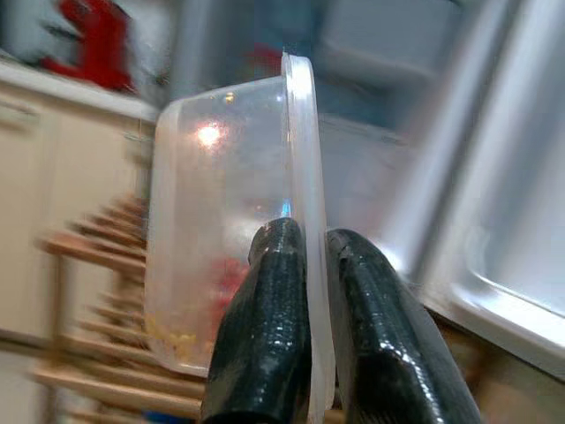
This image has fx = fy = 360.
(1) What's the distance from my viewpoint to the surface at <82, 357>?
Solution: 50.5 centimetres
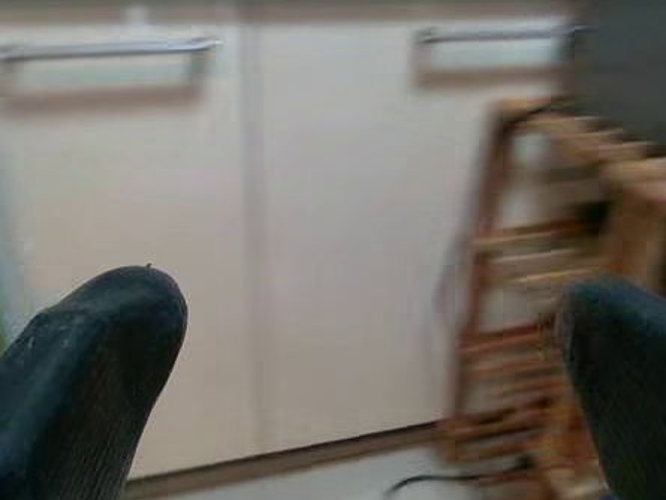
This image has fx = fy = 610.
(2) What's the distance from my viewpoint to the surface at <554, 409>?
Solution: 77.2 centimetres
